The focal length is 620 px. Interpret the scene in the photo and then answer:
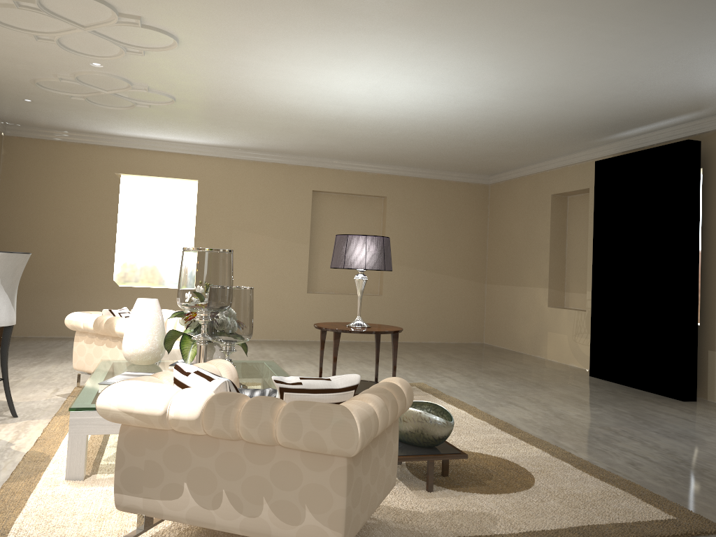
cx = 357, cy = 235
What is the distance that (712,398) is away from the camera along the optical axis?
16.6 feet

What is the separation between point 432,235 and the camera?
27.9 feet

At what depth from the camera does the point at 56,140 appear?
23.4 feet

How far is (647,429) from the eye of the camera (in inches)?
156

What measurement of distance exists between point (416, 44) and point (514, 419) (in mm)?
2509

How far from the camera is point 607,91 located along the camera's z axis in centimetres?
466

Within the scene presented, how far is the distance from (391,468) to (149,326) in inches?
79.3

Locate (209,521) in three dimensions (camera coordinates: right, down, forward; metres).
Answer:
(-0.43, 0.83, 1.79)

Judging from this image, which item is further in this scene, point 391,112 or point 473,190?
point 473,190

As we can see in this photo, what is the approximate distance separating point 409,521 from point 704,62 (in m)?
3.41

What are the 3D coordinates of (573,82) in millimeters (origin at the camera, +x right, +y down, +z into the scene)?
(1558, -1110, 4488)

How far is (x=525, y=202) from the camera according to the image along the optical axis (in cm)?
790

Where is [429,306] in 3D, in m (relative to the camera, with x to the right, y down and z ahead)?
(0.98, 0.97, 8.47)

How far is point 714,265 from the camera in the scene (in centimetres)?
511

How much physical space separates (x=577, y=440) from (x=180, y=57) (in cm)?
362

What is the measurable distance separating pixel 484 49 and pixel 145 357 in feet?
9.19

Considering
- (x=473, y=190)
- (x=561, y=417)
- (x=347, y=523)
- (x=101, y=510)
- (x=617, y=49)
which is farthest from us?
(x=473, y=190)

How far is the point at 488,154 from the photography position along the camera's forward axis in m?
7.25

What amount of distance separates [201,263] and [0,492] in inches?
45.4

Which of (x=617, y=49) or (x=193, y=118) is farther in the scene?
(x=193, y=118)

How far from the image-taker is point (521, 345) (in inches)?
306

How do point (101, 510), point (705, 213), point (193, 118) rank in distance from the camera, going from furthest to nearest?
point (193, 118), point (705, 213), point (101, 510)

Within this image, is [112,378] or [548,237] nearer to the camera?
[112,378]
